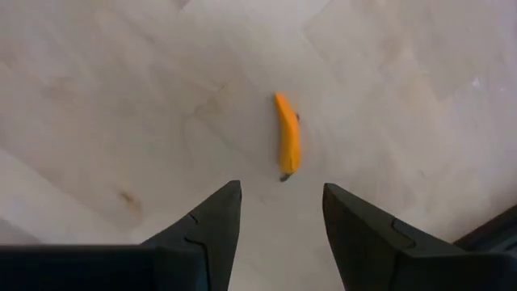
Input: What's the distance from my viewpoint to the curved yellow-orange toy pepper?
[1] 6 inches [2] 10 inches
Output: [1]
